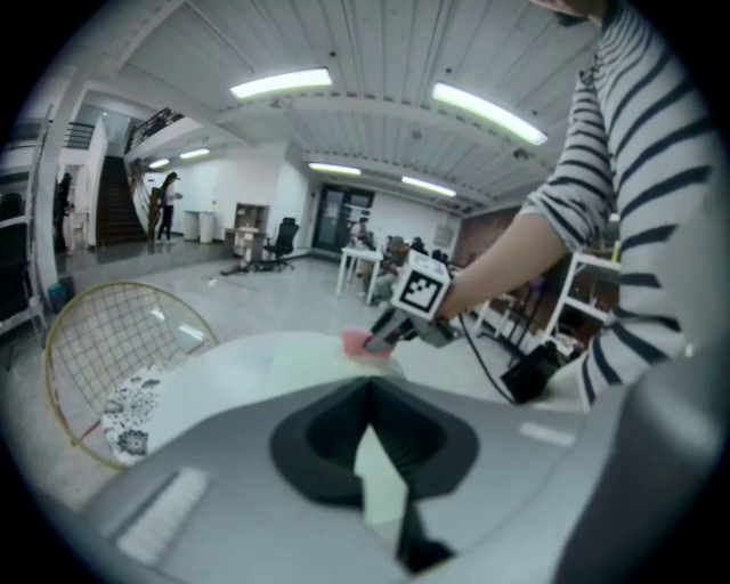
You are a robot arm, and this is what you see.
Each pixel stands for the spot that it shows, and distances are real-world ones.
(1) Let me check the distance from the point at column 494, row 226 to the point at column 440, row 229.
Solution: 161.9 cm
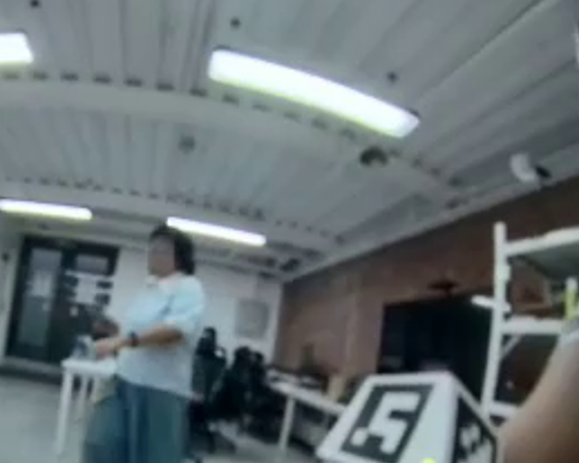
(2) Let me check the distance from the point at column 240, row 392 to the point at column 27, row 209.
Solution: 343.2 cm
